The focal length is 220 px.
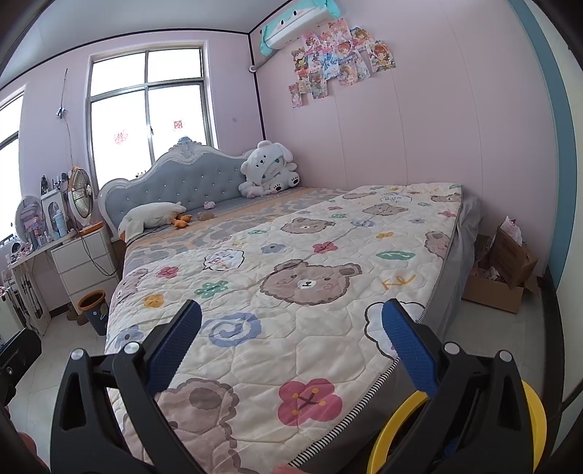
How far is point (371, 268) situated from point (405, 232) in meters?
0.286

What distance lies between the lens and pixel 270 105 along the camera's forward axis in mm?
2401

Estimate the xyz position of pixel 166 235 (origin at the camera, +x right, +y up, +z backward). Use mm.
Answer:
(-837, 10, -1318)

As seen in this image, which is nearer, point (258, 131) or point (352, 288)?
point (352, 288)

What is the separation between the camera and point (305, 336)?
34.2 centimetres

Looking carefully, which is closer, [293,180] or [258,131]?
[293,180]

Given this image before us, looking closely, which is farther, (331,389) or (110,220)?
(110,220)

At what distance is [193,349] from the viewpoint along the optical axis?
323 millimetres

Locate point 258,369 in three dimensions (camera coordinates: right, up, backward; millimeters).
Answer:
(-51, -193, -282)

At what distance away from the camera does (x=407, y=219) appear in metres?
0.853

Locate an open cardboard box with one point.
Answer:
(502, 269)

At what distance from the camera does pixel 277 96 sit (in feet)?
7.432

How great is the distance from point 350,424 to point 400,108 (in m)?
1.798

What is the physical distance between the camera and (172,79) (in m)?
1.856

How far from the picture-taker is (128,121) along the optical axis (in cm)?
170.2

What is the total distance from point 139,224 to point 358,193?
1.766m

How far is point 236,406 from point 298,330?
172 mm

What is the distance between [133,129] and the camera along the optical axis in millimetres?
1768
